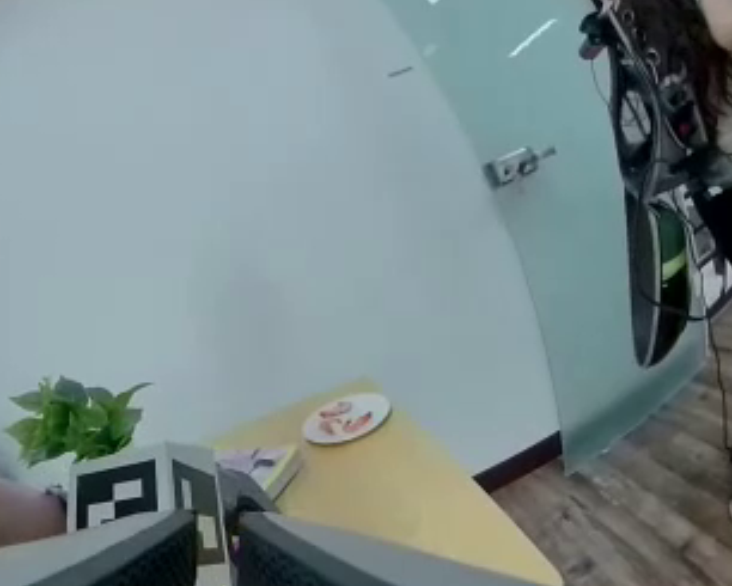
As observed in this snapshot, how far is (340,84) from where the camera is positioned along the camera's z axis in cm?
105.4

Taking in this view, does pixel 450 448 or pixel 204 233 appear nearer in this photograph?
pixel 204 233

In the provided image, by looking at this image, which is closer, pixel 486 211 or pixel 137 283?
pixel 137 283

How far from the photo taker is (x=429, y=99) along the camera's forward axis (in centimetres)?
111.7

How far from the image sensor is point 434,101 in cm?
112.0

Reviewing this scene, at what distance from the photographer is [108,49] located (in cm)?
87.4

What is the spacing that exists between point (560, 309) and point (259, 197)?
39.35 inches

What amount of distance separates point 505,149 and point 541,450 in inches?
40.19

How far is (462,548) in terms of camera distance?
0.980ft

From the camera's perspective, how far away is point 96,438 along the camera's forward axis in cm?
48.8

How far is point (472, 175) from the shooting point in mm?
1148

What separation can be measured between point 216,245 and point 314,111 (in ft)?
1.611

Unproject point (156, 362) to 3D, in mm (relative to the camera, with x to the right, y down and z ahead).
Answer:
(-607, 200, 926)

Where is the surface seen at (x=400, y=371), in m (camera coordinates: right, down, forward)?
(0.109, 0.233, 1.110)

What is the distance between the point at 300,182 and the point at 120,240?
560mm

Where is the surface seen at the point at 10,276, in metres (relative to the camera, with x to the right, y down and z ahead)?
(-1.120, -0.098, 0.798)

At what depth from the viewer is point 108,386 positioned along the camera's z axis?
2.907 feet

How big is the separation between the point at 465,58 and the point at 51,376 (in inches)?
66.69

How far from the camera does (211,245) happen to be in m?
0.967

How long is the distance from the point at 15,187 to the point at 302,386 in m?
1.159
